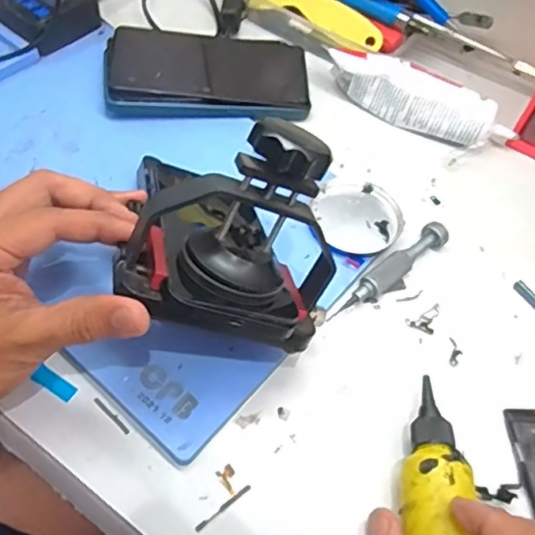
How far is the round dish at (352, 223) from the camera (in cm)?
41.6
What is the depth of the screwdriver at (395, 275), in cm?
39.1
